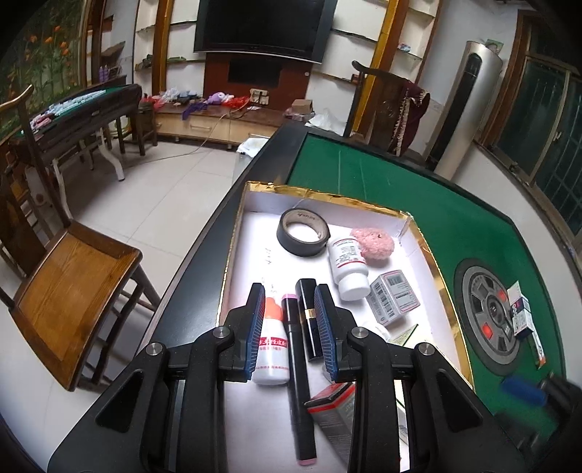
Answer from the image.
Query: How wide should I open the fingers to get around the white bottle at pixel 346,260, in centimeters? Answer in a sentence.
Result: The width across the white bottle at pixel 346,260 works out to 3.4 centimeters.
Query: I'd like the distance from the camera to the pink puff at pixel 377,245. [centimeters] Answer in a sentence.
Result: From the lens, the pink puff at pixel 377,245 is about 23.8 centimeters away.
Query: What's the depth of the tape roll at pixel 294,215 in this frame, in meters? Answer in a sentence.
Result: The tape roll at pixel 294,215 sits 0.259 meters from the camera.
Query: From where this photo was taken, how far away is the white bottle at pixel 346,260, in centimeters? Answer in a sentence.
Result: In camera coordinates, the white bottle at pixel 346,260 has a depth of 20.7 centimeters.
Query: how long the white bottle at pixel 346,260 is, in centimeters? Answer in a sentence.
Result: The object referred to as the white bottle at pixel 346,260 is roughly 6.4 centimeters long.
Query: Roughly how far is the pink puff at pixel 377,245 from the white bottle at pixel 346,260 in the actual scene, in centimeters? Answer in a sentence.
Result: The pink puff at pixel 377,245 and the white bottle at pixel 346,260 are 5.6 centimeters apart.
